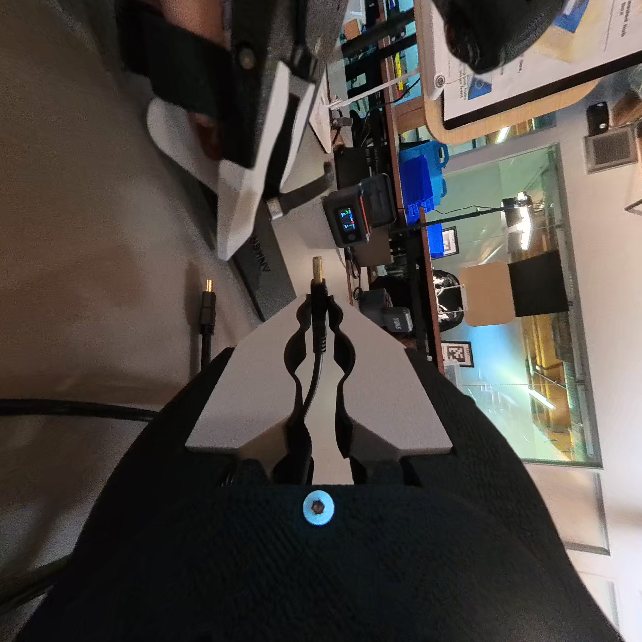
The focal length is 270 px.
which of the surface at <173, 371> and the surface at <244, 348> does the camera see from farther away
the surface at <173, 371>
how much further back is the surface at <596, 135> compared to the surface at <60, 282>
Measure in cm. Roughly is fine. Don't use digits.
two hundred eighty-one centimetres
Determine whether the surface at <497, 198> is positioned at a distance of less than 190 centimetres from the camera. (yes/no)
no
Which lies at a shorter distance from the camera: the surface at <307, 465> or the surface at <457, 405>?
the surface at <457, 405>
